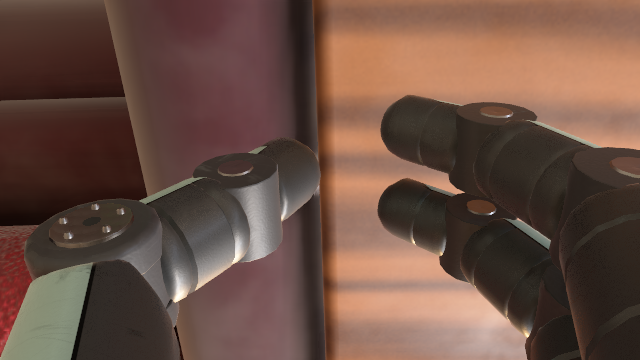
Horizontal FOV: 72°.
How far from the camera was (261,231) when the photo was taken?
0.124 metres

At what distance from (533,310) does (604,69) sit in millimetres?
170

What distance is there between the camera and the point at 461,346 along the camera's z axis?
0.301 metres

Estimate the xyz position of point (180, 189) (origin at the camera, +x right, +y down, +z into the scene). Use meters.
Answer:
(-0.036, 0.002, 0.114)

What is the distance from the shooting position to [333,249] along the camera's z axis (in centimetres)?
26.9

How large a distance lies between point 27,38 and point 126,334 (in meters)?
0.583

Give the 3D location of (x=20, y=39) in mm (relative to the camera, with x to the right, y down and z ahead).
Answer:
(-354, -166, 523)

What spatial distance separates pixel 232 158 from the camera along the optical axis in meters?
0.133

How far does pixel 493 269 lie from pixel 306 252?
193 millimetres

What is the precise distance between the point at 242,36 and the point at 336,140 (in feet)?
0.235

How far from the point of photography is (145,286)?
0.276ft

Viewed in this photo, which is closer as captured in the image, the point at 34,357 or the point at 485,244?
the point at 34,357

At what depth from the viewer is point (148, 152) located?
262mm

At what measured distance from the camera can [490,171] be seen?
11.2 centimetres

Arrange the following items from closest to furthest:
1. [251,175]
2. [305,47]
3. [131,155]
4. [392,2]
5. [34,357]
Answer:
[34,357] < [251,175] < [392,2] < [305,47] < [131,155]

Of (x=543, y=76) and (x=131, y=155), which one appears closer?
(x=543, y=76)

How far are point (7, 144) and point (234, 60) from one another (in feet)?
1.121

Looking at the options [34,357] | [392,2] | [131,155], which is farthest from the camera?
[131,155]

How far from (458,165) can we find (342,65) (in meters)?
0.114

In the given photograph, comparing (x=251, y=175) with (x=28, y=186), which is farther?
(x=28, y=186)

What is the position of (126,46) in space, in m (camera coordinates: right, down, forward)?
(-0.103, -0.071, 0.235)

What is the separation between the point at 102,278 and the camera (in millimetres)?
80

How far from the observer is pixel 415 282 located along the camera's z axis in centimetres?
27.8
